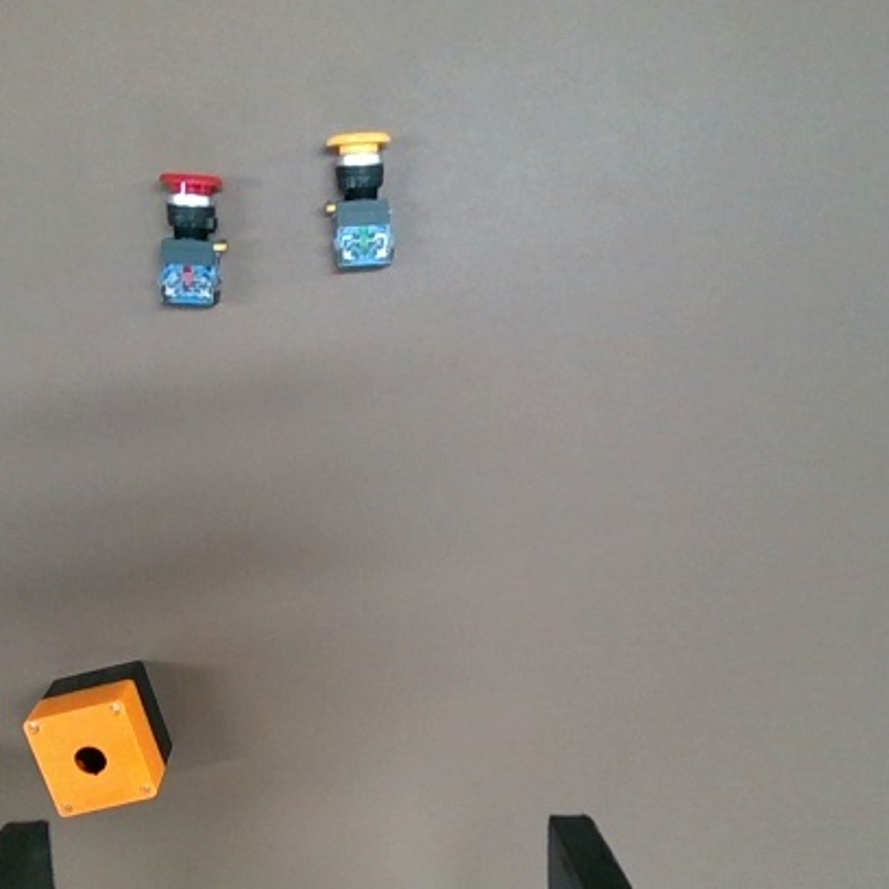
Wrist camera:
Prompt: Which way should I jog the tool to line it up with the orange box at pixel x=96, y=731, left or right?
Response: left

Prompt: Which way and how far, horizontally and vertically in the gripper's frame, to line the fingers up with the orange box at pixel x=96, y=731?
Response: left: 0.160 meters, down: 0.124 meters

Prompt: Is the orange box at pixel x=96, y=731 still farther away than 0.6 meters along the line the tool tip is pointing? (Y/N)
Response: N

